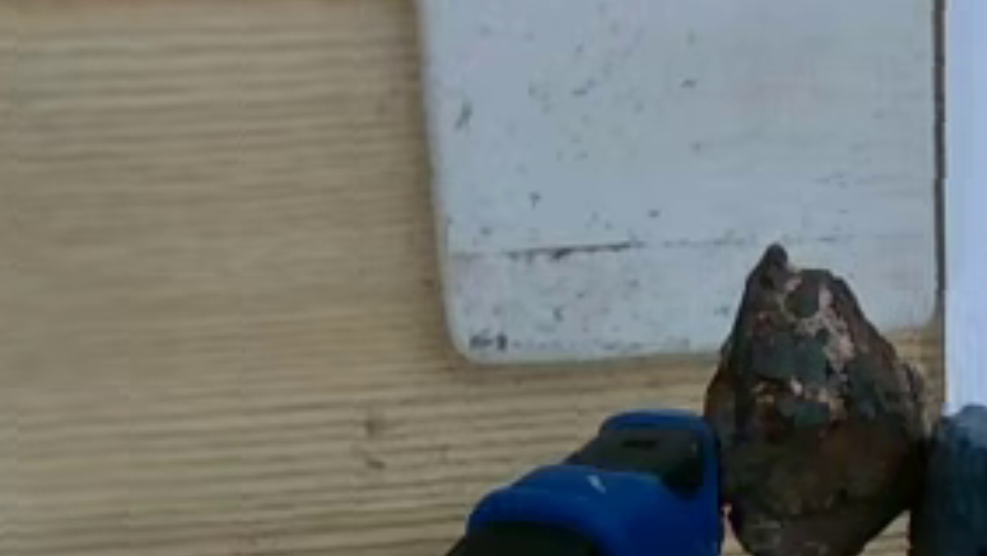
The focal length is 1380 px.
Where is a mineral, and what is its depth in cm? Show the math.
Position in the image: (813, 417)
Opposite edges: (729, 334), (886, 527)
Apparent span = sqrt((886 - 729)^2 + (527 - 334)^2) = 249 px
Real span ≈ 2.5 cm
Distance from the camera = focal length * real span / apparent span = 1380 * 2.5 / 249 = 13.9 cm
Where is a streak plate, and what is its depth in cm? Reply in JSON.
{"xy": [673, 8], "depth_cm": 15.8}
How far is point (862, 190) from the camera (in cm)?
17.0
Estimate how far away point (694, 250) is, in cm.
16.7
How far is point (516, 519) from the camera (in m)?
0.11
